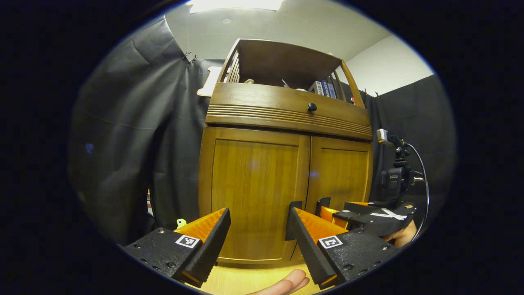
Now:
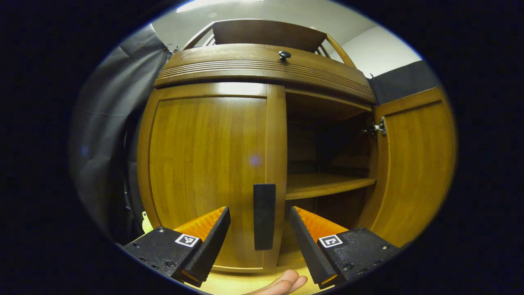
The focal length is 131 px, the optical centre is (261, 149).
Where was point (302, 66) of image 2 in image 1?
[323, 116]
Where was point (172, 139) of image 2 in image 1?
[233, 173]
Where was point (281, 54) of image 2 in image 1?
[309, 105]
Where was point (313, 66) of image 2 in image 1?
[331, 114]
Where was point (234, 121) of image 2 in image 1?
[278, 163]
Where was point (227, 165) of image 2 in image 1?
[273, 190]
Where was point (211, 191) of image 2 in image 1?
[261, 206]
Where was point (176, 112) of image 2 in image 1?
[234, 152]
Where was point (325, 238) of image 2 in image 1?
on the gripper
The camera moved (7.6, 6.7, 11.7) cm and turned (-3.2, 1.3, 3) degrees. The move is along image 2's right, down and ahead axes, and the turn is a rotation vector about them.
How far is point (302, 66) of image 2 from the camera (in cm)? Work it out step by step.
In image 1: (323, 116)
Lens distortion: too large to triangulate
Estimated depth: about 22.1 cm
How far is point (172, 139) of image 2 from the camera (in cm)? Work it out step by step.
In image 1: (233, 173)
Lens distortion: too large to triangulate
Estimated depth: about 17.8 cm
